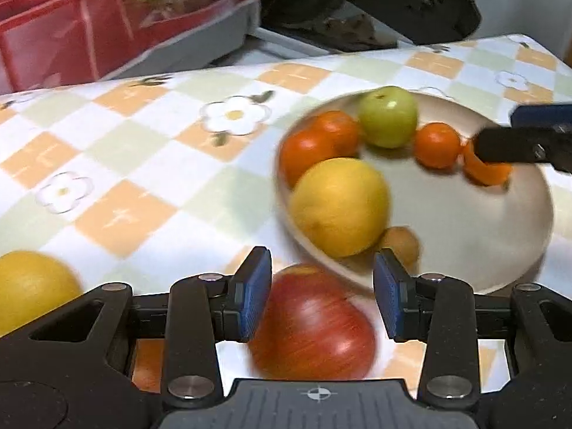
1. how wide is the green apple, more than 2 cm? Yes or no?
Yes
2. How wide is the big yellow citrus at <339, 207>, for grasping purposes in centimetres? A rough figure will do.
6
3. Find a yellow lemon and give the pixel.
<27, 289>
